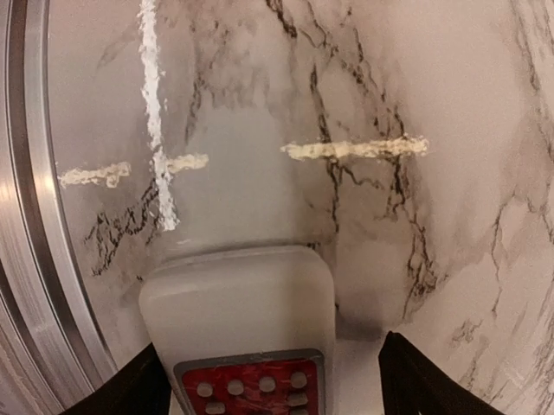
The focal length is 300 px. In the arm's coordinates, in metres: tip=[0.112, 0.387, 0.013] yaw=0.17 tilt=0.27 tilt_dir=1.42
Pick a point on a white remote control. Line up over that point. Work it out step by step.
White remote control: pixel (239, 320)
Going straight down, the gripper lands at: (277, 354)
Gap right in the image ~ -0.012 m
Gap up in the image ~ 0.025 m
Image right, in the arm's axes = (cos(yaw), sin(yaw)) = (cos(0.17), sin(0.17)) = (0.986, 0.169)
Image up, in the arm's axes = (-sin(yaw), cos(yaw)) = (-0.169, 0.986)
Move = gap right * image right + gap up * image up = -0.012 * (0.986, 0.169) + 0.025 * (-0.169, 0.986) = (-0.016, 0.023) m
New position = tip + move = (0.112, 0.387) + (-0.016, 0.023) = (0.096, 0.410) m
Distance to move = sqrt((-0.016)**2 + 0.023**2) = 0.028 m
Lined up to begin with (within 0.02 m)? 0.028 >= 0.02, so no
